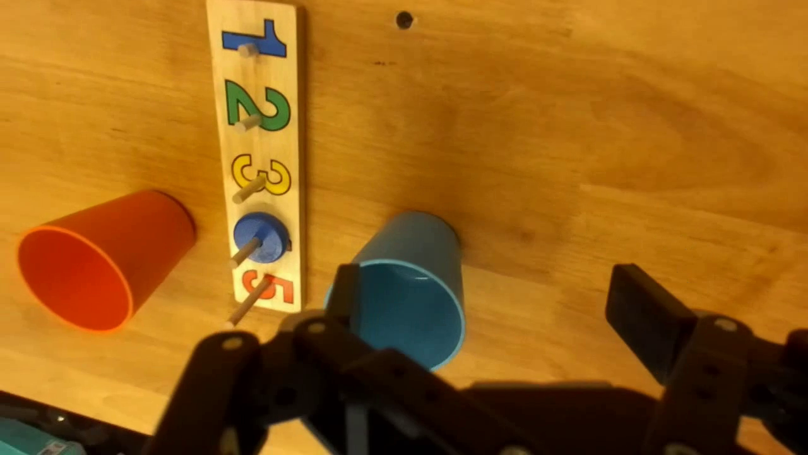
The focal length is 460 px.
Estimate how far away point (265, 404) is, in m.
0.110
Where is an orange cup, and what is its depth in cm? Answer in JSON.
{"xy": [83, 277], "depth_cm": 32.5}
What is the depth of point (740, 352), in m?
0.103
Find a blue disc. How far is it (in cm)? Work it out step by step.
Pixel: (259, 225)
Edge pixels: (242, 217), (281, 256)
Size in pixels = √((281 - 242)² + (256 - 217)²) = 55 px
Real size ≈ 3.7 cm
Distance = focal length · real size / size in pixels = 460 · 3.7 / 55 = 30.9 cm
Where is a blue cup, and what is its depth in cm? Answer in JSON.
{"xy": [411, 320], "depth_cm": 27.8}
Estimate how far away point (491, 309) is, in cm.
33.1
